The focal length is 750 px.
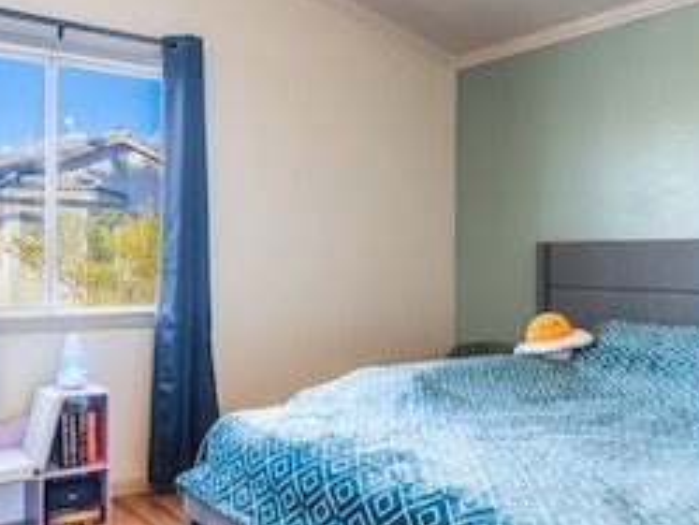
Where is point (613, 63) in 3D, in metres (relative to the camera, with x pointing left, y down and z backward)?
(-1.43, -1.07, -4.02)

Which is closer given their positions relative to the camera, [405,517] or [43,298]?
[405,517]

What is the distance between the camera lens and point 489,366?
10.9 ft

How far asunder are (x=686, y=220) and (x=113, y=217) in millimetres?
2869

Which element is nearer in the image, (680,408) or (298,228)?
(680,408)

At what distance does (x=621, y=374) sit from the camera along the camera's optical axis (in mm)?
3303

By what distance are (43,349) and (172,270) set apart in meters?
0.68

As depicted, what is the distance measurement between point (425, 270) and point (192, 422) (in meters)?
1.84

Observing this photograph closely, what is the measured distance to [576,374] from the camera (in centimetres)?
335

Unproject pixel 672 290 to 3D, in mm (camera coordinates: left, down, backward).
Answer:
(-1601, 142, -3648)

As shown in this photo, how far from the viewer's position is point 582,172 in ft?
13.7

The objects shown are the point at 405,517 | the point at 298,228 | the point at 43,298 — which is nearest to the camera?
the point at 405,517

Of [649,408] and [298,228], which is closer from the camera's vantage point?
[649,408]

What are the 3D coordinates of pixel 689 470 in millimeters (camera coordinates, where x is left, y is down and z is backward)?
(-970, 592, -2092)

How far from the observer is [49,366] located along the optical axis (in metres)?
3.55

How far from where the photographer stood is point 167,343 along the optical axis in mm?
3724

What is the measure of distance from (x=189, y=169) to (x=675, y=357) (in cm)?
242

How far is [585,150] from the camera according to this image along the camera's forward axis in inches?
163

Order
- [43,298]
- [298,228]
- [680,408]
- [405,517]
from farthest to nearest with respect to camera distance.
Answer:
[298,228]
[43,298]
[680,408]
[405,517]

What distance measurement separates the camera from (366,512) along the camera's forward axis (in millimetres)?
2072

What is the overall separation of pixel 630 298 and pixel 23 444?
297 cm

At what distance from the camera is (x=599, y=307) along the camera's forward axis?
396cm

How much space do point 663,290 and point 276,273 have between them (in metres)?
2.04
